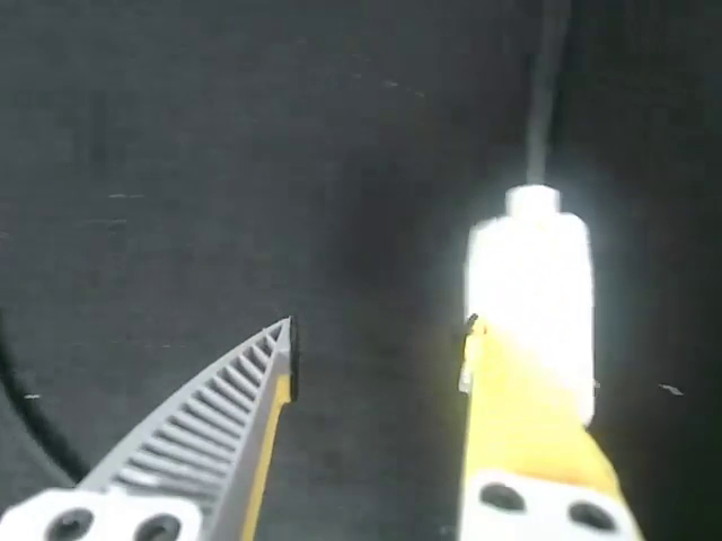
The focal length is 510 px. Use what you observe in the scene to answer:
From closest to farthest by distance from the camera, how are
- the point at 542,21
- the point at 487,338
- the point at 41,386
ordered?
the point at 487,338 < the point at 542,21 < the point at 41,386

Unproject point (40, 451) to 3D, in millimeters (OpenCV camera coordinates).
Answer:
(-98, 60, 164)

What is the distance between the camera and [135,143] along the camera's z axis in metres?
0.152

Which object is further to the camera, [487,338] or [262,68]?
[262,68]

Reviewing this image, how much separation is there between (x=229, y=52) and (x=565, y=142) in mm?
99

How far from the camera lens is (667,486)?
146 millimetres

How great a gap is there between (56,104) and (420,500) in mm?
161

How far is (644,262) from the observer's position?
144mm

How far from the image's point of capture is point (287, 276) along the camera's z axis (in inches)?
5.92

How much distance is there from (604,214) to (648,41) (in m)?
0.049

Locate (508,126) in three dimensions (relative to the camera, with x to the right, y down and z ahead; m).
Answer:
(0.044, -0.038, 0.142)

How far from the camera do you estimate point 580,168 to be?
145 millimetres

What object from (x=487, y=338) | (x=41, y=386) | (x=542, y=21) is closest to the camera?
(x=487, y=338)

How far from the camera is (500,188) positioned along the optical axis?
14.3 centimetres

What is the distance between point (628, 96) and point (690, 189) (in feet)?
0.101

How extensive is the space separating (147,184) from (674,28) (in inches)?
6.09

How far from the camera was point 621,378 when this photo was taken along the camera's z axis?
0.480 feet

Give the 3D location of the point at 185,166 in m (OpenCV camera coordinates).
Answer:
(-0.048, -0.028, 0.151)

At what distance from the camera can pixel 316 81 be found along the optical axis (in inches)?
5.69

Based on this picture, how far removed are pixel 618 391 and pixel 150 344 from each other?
0.453 ft

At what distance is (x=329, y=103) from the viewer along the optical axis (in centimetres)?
14.5

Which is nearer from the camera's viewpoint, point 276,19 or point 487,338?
point 487,338

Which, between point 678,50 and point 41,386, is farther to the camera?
point 41,386
